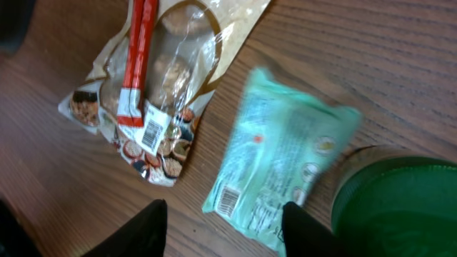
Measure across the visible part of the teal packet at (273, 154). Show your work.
Real size ≈ 11.5 cm
Endpoints: (234, 226), (307, 94)
Size in pixels = sqrt((307 - 234)^2 + (226 - 94)^2) = 151 px
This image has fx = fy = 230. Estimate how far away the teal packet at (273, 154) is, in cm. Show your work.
Distance from the camera = focal length * real size / size in pixels = 230 * 11.5 / 151 = 17.5 cm
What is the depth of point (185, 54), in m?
0.199
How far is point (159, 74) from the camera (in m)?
0.201
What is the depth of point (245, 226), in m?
0.179
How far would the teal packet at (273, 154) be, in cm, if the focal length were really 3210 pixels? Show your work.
Distance from the camera = focal length * real size / size in pixels = 3210 * 11.5 / 151 = 244.5 cm
